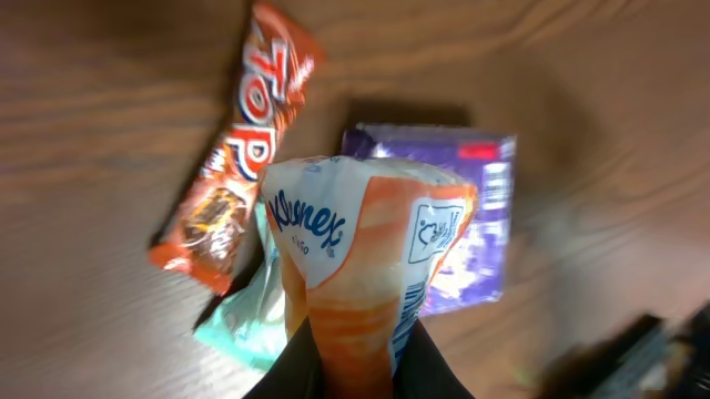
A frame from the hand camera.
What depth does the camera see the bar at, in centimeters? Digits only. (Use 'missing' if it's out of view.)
21.7
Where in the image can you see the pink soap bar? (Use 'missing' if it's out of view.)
missing
